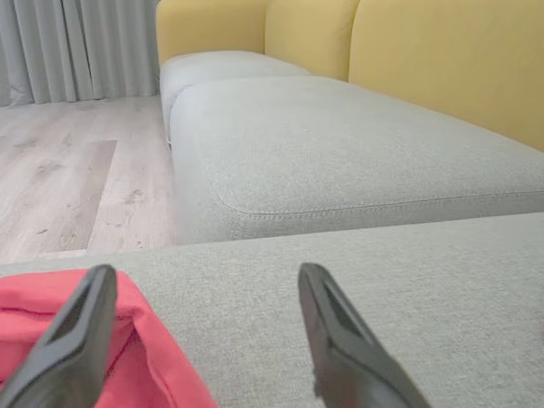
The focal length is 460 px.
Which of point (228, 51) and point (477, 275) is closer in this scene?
point (477, 275)

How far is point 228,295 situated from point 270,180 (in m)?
0.330

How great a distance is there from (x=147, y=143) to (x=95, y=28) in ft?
5.226

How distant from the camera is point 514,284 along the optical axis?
0.330 meters

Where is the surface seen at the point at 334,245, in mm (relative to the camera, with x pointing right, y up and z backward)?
(52, -36, -396)

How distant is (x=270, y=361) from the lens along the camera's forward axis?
250mm

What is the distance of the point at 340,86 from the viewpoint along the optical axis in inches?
53.43

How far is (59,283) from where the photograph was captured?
0.663 feet

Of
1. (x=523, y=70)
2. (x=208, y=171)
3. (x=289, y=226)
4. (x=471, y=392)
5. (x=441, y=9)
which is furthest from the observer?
(x=441, y=9)

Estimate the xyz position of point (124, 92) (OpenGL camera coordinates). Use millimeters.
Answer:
(-1111, 850, -3426)

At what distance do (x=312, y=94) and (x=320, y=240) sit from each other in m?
0.798

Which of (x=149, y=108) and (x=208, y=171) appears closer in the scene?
(x=208, y=171)

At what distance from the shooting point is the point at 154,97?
11.004 feet

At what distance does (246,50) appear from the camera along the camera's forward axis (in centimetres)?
269.5

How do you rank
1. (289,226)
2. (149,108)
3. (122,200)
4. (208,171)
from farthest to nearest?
(149,108) > (122,200) > (208,171) > (289,226)

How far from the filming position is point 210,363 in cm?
24.7

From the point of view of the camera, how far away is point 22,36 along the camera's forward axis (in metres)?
3.102

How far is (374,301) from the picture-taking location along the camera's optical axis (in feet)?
1.010

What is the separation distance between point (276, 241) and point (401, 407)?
33.2 cm

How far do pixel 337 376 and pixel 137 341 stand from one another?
0.127m

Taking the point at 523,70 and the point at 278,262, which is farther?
the point at 523,70

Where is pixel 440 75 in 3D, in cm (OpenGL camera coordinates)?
(37.8, 29.0, -112.5)

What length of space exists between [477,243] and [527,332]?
129 mm
